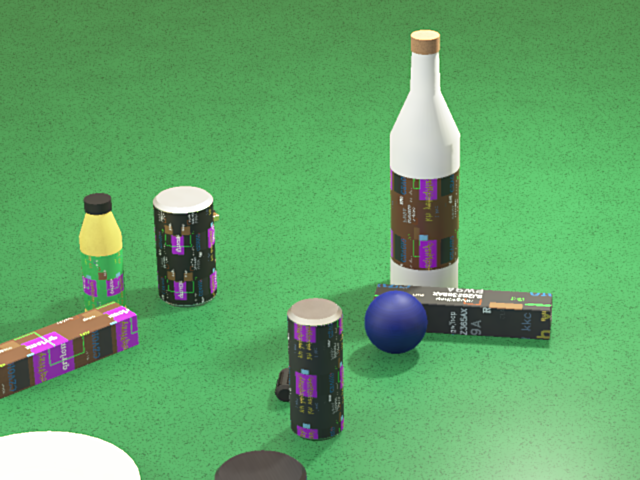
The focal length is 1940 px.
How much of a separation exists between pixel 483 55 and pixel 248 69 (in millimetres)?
351

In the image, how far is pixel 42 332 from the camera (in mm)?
2039

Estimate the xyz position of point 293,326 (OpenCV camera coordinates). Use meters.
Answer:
(-0.025, 0.083, 1.853)

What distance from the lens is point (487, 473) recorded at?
1842mm

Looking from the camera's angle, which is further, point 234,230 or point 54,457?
point 234,230

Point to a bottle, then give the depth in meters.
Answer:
[101,254], 2.091 meters

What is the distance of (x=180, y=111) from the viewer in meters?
2.71

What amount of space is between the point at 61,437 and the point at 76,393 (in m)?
0.12

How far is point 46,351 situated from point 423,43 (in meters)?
0.51

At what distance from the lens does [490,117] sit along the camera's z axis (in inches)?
104.89

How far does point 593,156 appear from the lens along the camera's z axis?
8.311ft

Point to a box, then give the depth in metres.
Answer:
(482, 311), 2.078 metres

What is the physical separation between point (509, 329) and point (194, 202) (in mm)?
370

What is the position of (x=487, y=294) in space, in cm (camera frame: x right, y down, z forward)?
(18.1, 5.9, 210.1)

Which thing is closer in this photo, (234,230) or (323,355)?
(323,355)

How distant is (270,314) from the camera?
2.15 m

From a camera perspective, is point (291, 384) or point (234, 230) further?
point (234, 230)

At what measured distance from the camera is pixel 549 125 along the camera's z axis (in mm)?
2634

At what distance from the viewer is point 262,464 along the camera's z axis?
179.8 cm
